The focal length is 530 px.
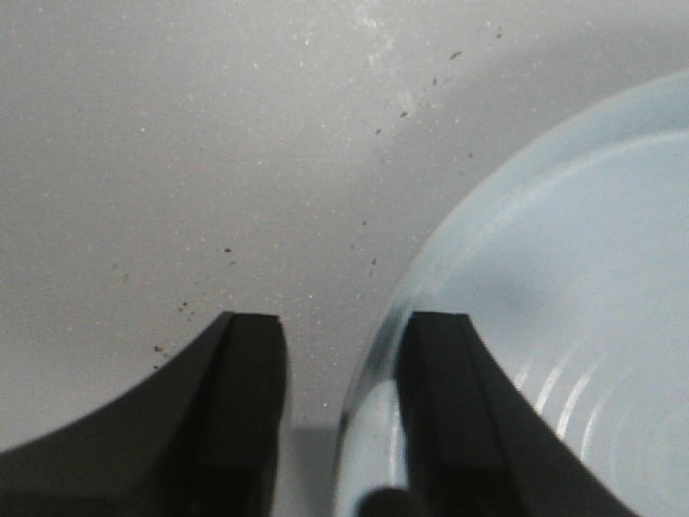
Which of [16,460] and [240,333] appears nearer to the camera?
[16,460]

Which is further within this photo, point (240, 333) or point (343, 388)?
point (343, 388)

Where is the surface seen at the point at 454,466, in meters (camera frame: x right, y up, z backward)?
(0.015, -0.031, -0.072)

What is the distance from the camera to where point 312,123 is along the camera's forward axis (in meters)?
0.12

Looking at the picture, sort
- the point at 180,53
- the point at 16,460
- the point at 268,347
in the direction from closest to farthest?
the point at 16,460 → the point at 268,347 → the point at 180,53

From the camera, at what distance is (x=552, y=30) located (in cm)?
12.3

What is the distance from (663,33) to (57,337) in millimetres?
158

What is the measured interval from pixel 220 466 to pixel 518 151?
9.3 cm

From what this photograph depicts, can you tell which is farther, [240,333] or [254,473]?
[240,333]

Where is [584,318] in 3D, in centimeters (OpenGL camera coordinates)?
(5.7, -2.0, -12.8)

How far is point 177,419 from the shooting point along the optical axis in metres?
0.07

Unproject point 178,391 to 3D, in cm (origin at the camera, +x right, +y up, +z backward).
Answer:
(-2.6, -2.4, -8.2)

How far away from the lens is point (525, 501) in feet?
0.22

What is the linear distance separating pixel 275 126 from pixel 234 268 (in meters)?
0.04

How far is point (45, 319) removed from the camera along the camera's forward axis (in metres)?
0.12

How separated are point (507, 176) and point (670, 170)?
0.04 m

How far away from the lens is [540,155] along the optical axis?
0.12 meters

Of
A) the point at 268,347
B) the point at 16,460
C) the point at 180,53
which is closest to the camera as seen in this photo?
the point at 16,460

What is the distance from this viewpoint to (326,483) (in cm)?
12.9

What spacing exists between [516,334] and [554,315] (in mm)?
10

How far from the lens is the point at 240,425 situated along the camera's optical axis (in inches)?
3.09

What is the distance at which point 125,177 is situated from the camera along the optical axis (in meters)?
0.12

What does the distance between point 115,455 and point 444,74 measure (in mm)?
100
